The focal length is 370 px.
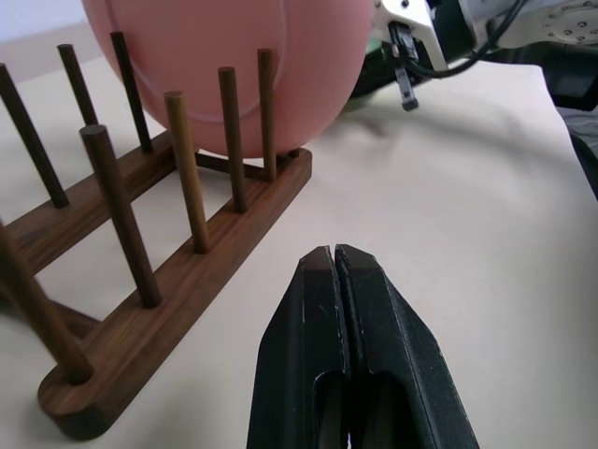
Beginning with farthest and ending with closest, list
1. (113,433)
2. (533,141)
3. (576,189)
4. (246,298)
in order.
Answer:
1. (533,141)
2. (576,189)
3. (246,298)
4. (113,433)

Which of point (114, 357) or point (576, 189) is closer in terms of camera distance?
point (114, 357)

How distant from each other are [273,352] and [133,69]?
0.236 metres

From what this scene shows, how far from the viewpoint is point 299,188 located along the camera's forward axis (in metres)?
0.261

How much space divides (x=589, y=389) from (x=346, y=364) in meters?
0.147

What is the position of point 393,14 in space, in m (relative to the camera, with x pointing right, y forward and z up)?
(0.070, 0.267, 0.152)

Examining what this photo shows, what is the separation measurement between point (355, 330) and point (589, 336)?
16.5 cm

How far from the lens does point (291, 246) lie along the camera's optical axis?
216 mm

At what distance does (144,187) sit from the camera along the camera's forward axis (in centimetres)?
25.9

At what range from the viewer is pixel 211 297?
0.183m

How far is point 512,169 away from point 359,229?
155 mm

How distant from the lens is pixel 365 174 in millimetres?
281

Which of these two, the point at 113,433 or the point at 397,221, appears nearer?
the point at 113,433

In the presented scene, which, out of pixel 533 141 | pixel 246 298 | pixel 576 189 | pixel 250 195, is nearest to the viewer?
pixel 246 298

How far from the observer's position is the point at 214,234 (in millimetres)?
196

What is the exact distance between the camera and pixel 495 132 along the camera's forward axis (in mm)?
348

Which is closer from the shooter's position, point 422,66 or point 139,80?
point 139,80

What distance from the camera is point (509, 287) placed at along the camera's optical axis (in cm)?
19.2

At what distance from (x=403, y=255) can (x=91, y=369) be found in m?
0.159

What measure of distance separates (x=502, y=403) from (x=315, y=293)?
4.64 inches

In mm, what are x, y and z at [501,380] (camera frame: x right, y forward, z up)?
(84, 151, -64)

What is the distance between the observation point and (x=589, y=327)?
0.567ft

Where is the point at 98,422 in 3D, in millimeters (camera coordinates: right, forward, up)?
(-70, 130, -70)
